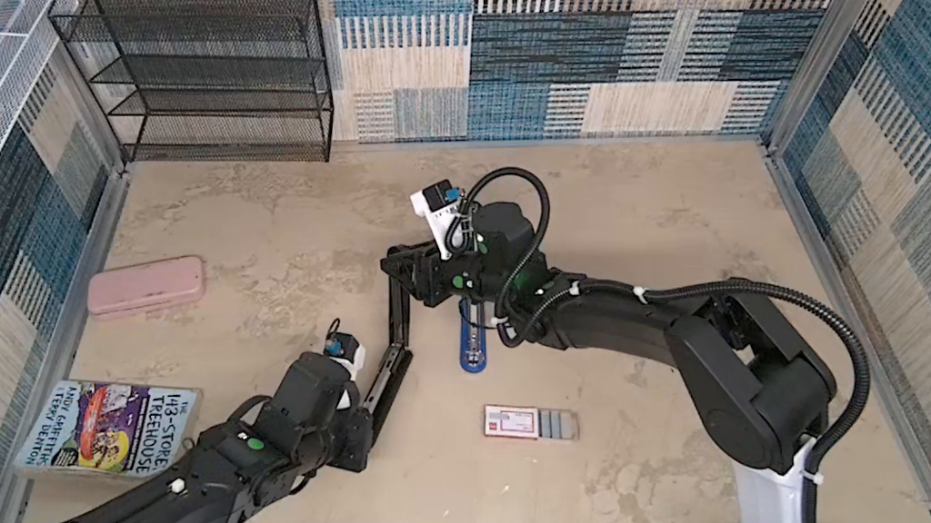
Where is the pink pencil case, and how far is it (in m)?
(177, 280), 1.030 m
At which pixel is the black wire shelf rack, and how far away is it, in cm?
(195, 59), 113.3 cm
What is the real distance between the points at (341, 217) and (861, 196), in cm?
81.6
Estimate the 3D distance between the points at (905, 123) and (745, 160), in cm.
30.1
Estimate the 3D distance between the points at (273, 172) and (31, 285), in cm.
40.8
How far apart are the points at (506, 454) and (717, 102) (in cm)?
74.9
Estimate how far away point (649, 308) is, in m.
0.616
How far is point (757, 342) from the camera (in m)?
0.591
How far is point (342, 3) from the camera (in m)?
1.063
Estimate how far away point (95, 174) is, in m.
1.216
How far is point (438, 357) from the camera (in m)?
0.971
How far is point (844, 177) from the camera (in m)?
1.105
